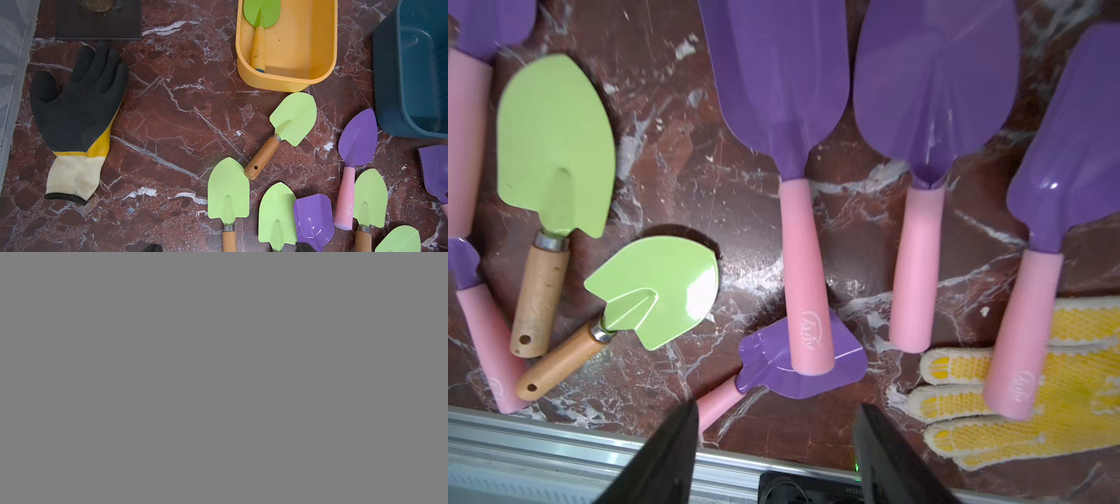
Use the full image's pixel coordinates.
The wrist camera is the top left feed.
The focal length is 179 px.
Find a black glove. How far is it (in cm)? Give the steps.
Pixel: (76, 111)
Edges: (47, 198), (89, 47)
Apparent size = √((89 - 47)² + (198 - 47)²) = 157 px
Physical size ≈ 23.4 cm
Depth = focal length × physical size / apparent size = 179 × 23.4 / 157 = 26.7 cm
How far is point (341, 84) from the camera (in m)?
0.355
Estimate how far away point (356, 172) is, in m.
0.338
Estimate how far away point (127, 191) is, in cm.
29.6
